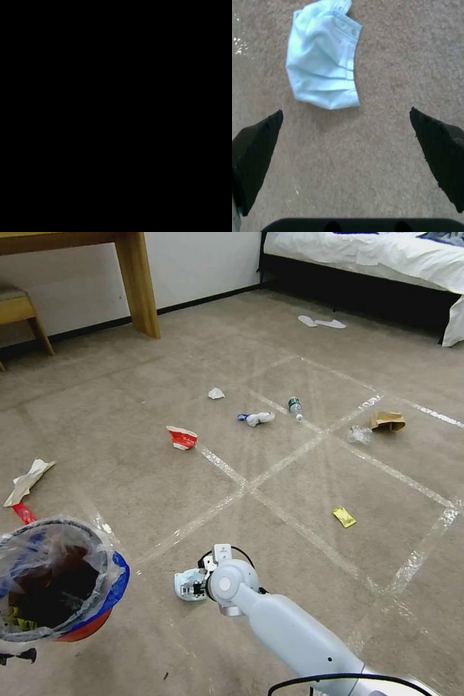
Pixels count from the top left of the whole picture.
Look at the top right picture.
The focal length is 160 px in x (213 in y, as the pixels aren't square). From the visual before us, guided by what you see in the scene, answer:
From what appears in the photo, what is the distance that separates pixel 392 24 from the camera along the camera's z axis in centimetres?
18.3

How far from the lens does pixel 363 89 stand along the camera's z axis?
19.2 cm

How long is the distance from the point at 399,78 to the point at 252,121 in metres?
0.21

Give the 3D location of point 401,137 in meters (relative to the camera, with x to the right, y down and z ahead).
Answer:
(0.062, 0.019, 0.188)

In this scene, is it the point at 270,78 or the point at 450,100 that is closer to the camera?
the point at 450,100

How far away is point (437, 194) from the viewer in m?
0.18

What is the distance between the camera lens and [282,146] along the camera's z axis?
21.5 cm

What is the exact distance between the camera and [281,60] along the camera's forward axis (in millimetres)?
209

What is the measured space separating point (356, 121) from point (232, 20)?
0.704 feet

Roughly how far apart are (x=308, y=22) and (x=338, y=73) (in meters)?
0.05

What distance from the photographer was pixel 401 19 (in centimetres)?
18.1

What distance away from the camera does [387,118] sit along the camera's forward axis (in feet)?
0.62

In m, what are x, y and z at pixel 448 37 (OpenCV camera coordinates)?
(0.106, -0.063, 0.174)

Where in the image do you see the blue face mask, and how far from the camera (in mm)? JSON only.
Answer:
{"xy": [324, 60], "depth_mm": 175}

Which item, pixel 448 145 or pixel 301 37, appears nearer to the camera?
pixel 448 145

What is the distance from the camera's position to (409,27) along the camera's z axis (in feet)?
0.59

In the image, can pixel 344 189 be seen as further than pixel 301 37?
Yes

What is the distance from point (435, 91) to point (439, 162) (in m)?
0.10
